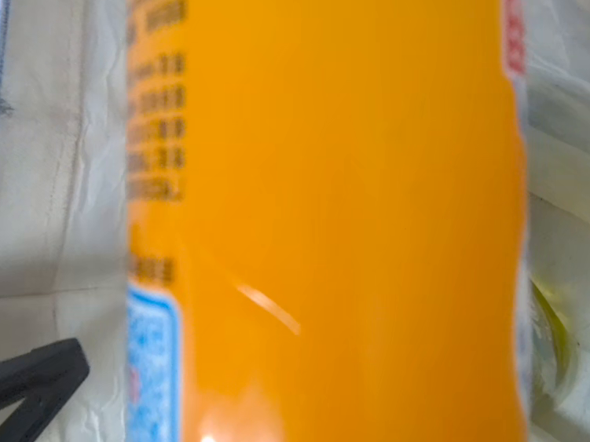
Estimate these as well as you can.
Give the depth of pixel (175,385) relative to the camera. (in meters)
0.066 m
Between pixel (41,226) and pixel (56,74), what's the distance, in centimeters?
5.2 cm
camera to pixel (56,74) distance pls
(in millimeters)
199 mm
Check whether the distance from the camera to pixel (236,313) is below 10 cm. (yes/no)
yes
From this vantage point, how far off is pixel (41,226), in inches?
8.0 in
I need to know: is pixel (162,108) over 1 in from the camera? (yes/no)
yes
